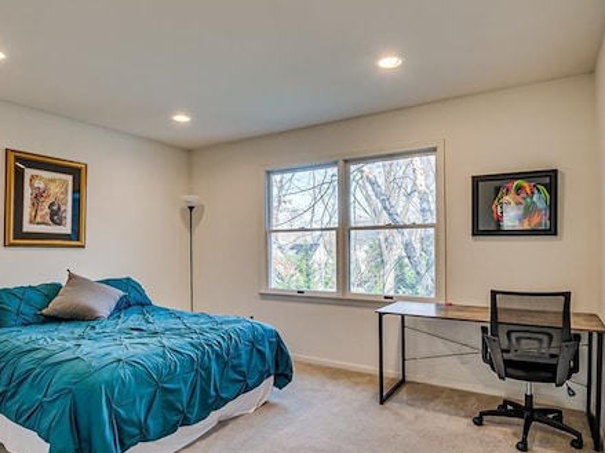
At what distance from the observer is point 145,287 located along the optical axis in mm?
4717

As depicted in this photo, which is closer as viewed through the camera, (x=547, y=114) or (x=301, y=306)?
(x=547, y=114)

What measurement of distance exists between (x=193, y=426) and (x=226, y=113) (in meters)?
2.78

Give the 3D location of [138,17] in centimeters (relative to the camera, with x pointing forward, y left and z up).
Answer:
(235, 93, 119)

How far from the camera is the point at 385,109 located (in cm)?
385

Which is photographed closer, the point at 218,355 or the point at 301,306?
the point at 218,355

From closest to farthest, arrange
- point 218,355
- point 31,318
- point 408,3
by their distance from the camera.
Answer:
point 408,3, point 218,355, point 31,318

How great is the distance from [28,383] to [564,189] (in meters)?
3.84

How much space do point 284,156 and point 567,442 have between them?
356 cm

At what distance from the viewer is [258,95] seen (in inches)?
138

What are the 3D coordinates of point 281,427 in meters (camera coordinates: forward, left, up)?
(2.73, 0.14, -1.41)

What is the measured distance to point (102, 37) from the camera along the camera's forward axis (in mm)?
2567

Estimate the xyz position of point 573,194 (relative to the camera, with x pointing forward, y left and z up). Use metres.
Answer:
(3.05, -2.09, 0.24)

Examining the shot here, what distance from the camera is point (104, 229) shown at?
4.32m

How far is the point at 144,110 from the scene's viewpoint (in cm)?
387

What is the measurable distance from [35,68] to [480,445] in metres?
3.99

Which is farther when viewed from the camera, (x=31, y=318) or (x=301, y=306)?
(x=301, y=306)

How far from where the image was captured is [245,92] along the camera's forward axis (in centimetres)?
344

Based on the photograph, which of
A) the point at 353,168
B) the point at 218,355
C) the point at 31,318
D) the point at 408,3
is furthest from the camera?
the point at 353,168

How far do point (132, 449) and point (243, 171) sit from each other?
331cm

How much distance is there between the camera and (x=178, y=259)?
5.13 meters

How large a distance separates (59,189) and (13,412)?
7.79 ft

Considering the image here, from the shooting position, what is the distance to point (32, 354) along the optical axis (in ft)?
7.84
